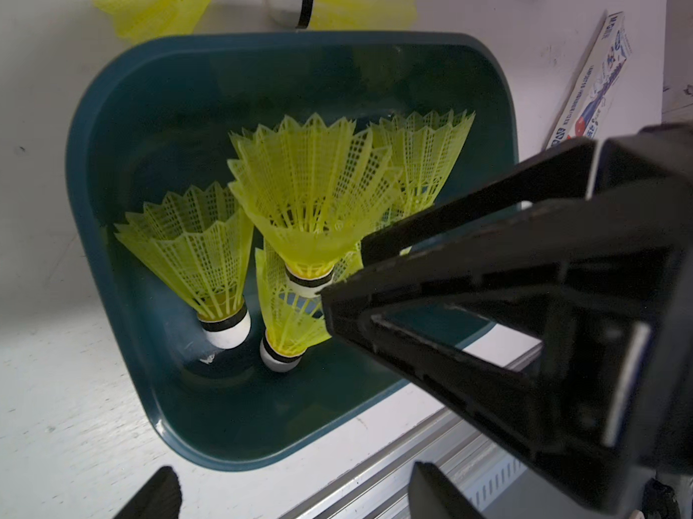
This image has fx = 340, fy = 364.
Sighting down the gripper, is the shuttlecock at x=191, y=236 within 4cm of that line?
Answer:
No.
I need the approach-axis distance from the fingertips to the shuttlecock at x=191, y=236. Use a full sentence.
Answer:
The fingertips would draw level with the shuttlecock at x=191, y=236 after a forward move of 70mm.
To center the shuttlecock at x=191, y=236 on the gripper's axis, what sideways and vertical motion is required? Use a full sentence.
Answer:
In the tool frame, pointing the fingers straight at the shuttlecock at x=191, y=236 calls for a shift of 45mm left and 45mm up.
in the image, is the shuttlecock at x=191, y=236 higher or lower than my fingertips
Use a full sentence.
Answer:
In the image, the shuttlecock at x=191, y=236 appears higher than the fingertips.
